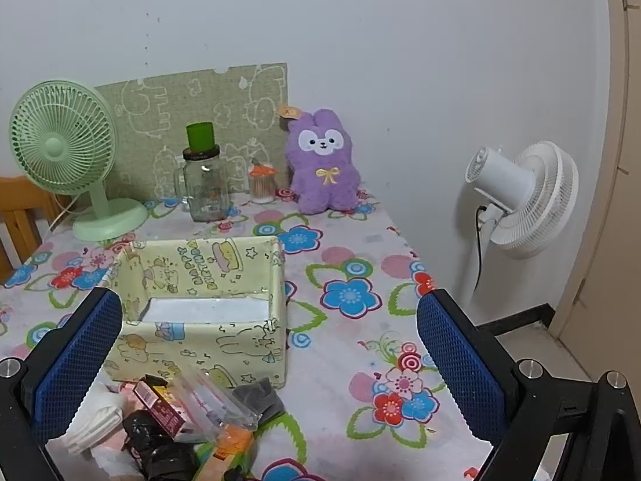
[request] If this image were shown on a transparent display and viewed from its front, is the purple plush toy to the right or left of the white fan?
[reply] left
[request] Taking x as the pixel column, increasing rightward, which object would argmin over x return: the white fan or the purple plush toy?
[reply] the purple plush toy
